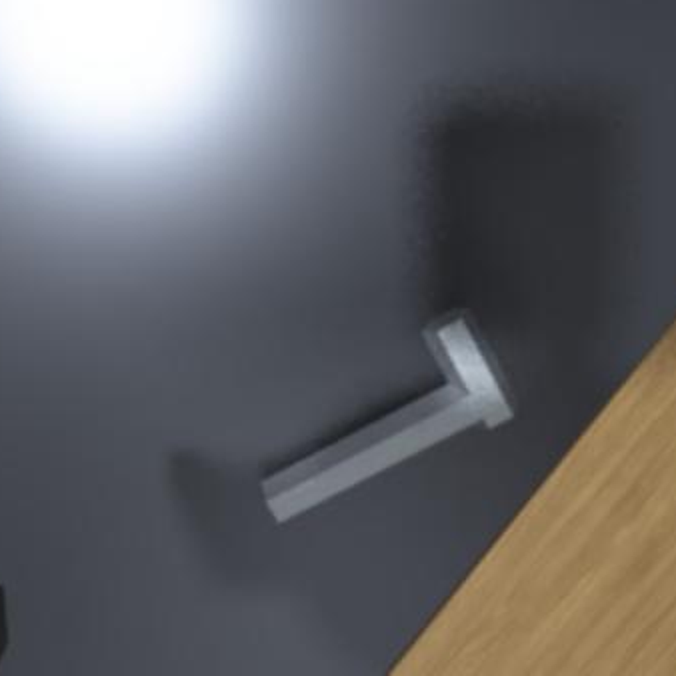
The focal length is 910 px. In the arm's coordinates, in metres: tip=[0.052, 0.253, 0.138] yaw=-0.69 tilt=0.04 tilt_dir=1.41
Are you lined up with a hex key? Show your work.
Hex key: at (409, 427)
Spot straight below the gripper: (336, 416)
Offset right in the picture: about 0.012 m
Offset up in the picture: about 0.001 m
Picture right, in the arm's axes = (cos(yaw), sin(yaw)) = (cos(-0.69), sin(-0.69)) = (0.771, -0.637)
Picture up, in the arm's axes = (-sin(yaw), cos(yaw)) = (0.637, 0.771)
Move = offset right * picture right + offset up * picture up = 0.012 * (0.771, -0.637) + 0.001 * (0.637, 0.771) = (0.010, -0.007) m
New position = tip + move = (0.052, 0.253) + (0.010, -0.007) = (0.062, 0.246) m
Distance to move = sqrt(0.010^2 + (-0.007)^2) = 0.012 m
Lined up (within 0.02 m)? 0.012 < 0.02, so yes
